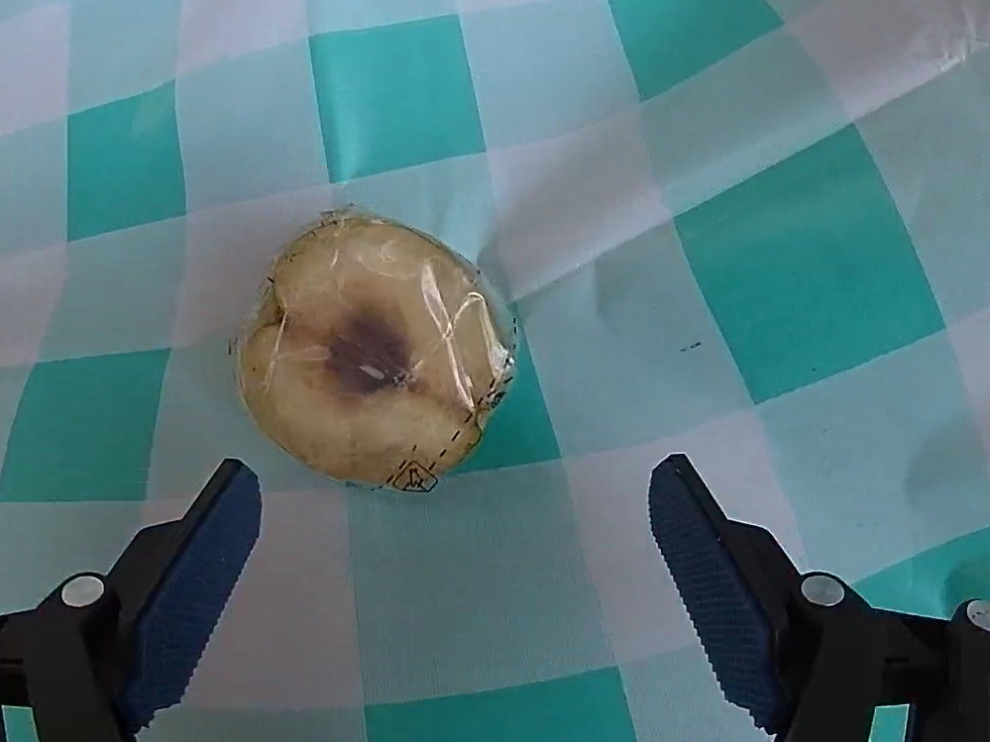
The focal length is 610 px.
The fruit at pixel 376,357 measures 5.8 cm across.
